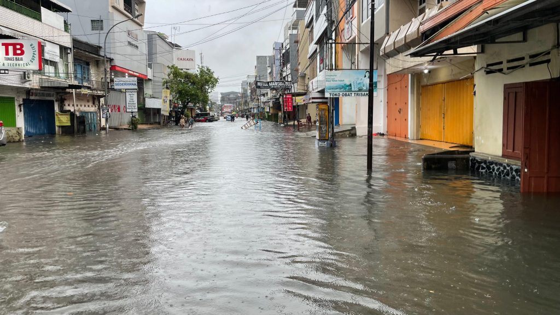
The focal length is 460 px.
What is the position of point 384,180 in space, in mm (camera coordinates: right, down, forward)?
(2624, 582, 11648)

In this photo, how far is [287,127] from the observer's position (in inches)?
2240

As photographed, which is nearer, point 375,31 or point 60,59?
point 375,31

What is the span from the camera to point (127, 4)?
198 feet

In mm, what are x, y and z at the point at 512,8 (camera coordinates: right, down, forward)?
(3626, -2322, 7246)

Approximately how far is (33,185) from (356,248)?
906 centimetres

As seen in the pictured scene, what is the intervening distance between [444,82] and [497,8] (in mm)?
12549

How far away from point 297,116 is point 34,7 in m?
33.5

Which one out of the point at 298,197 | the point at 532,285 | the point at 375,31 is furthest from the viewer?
the point at 375,31

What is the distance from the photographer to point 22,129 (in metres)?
29.1

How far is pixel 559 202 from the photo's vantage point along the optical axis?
8.56 meters

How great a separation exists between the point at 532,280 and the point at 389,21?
18.8m

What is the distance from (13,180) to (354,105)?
1342 inches

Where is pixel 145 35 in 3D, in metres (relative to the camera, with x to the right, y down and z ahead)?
(-19.37, -17.48, 66.81)

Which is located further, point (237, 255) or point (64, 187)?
point (64, 187)

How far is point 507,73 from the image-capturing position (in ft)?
37.4

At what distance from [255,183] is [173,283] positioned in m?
6.84

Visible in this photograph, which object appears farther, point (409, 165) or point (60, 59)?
point (60, 59)

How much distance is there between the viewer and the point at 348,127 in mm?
34875

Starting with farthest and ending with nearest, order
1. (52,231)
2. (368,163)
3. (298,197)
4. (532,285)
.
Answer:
(368,163)
(298,197)
(52,231)
(532,285)

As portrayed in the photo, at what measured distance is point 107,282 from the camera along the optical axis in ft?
15.6

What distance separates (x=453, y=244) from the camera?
19.9 ft

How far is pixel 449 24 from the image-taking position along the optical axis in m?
11.2
